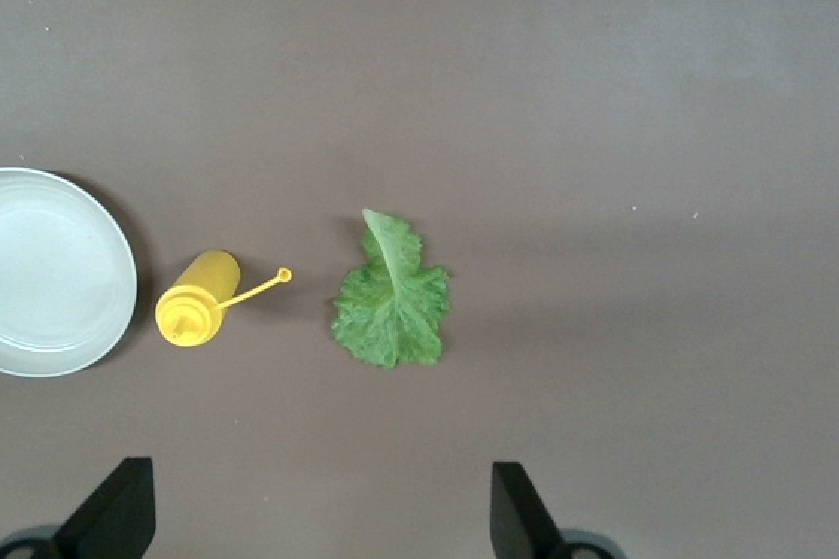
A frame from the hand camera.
Q: If this photo were rotated 90 degrees counterclockwise, would the yellow squeeze bottle at <191, 307> end up above or below the lettuce leaf at <394, 300>?
A: below
B: above
A: A
Q: To make the lettuce leaf at <394, 300>'s bounding box enclose the yellow squeeze bottle at <191, 307> as well, do you extend it on the left or right side?
A: right
B: left
A: B
